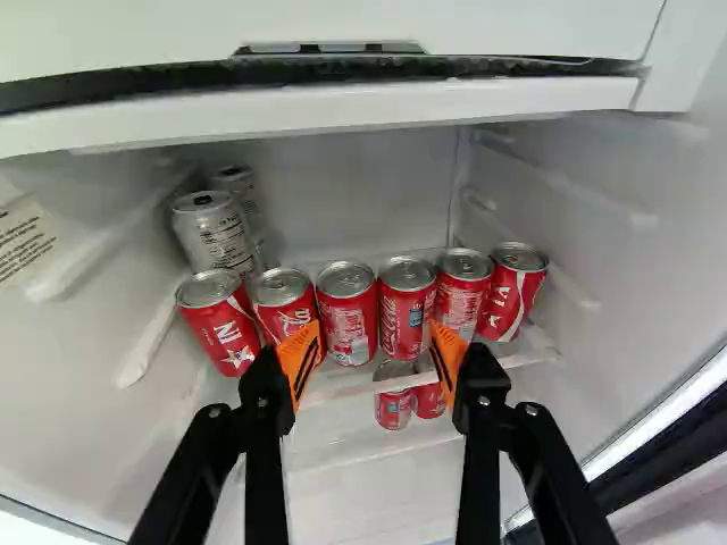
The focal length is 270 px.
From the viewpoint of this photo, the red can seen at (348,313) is 240 millimeters away.
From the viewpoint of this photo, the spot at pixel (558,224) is 269 millimeters away.
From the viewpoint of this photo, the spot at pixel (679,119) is 165 millimeters away.
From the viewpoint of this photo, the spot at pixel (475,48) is 121 millimeters away.
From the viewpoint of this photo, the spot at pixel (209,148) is 349 millimeters away.
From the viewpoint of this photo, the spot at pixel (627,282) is 214 millimeters away.
